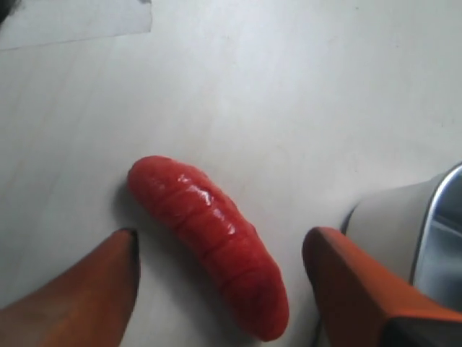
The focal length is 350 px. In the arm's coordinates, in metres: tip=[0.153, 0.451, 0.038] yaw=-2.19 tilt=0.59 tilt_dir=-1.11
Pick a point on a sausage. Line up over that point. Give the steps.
Sausage: at (175, 191)
Going straight down, the gripper lands at: (211, 247)
Gap right in the picture ≈ -0.015 m
Gap up in the picture ≈ 0.021 m
Picture right, in the arm's axes = (cos(yaw), sin(yaw)) = (cos(-2.19), sin(-2.19)) = (-0.580, -0.814)
Picture up, in the arm's axes = (-sin(yaw), cos(yaw)) = (0.814, -0.580)
Move = gap right × picture right + gap up × picture up = -0.015 × (-0.580, -0.814) + 0.021 × (0.814, -0.580) = (0.026, 0.000) m
Goal = tip + move = (0.153, 0.451) + (0.026, 0.000) = (0.179, 0.451) m
Length of the move = √(0.026² + 0.000²) = 0.026 m
Lined up before the move (within 0.02 m)? 0.026 ≥ 0.02, so no
